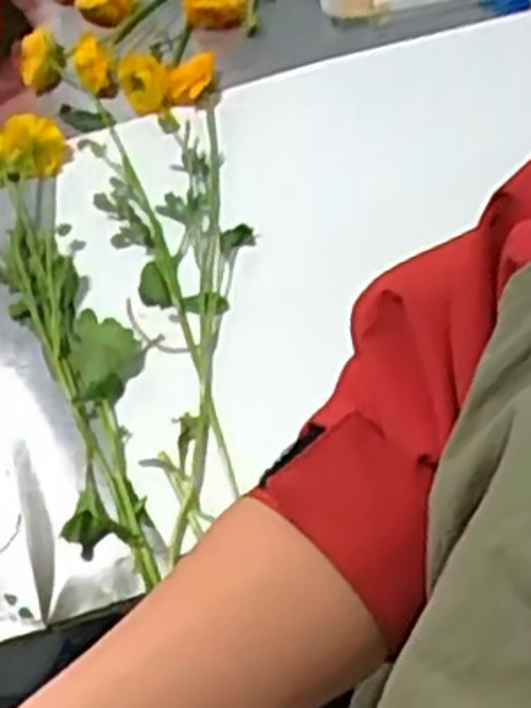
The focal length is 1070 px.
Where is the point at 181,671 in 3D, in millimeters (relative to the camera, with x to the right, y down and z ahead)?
(-29, 110, 360)

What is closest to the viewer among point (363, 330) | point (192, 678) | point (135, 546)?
point (192, 678)

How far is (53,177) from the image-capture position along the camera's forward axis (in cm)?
89.5

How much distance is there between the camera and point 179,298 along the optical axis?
83.5 cm

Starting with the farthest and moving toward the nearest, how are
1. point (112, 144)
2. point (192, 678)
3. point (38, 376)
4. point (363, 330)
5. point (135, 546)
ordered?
point (112, 144) → point (38, 376) → point (135, 546) → point (363, 330) → point (192, 678)

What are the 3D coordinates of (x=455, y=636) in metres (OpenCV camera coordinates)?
(0.049, 0.073, 0.267)

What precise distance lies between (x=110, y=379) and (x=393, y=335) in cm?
42.9

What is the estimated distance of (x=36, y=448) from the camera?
30.78 inches

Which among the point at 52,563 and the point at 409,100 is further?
the point at 409,100

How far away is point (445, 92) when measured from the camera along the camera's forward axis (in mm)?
978

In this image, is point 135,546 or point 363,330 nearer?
point 363,330

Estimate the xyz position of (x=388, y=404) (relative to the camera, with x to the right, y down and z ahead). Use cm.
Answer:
(4.7, 1.9, 40.1)

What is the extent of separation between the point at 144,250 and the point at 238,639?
52.1 cm

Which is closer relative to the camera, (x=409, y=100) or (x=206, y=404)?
(x=206, y=404)

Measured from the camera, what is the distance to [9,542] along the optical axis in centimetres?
74.8

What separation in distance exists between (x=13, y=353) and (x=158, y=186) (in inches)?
7.15

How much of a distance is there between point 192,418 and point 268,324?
269 millimetres

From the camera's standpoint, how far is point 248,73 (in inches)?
35.98

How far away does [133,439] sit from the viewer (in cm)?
78.1

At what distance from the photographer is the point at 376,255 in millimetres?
1044

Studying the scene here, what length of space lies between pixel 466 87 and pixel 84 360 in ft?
1.426

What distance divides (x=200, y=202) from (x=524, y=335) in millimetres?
587

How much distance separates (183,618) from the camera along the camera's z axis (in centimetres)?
37.2
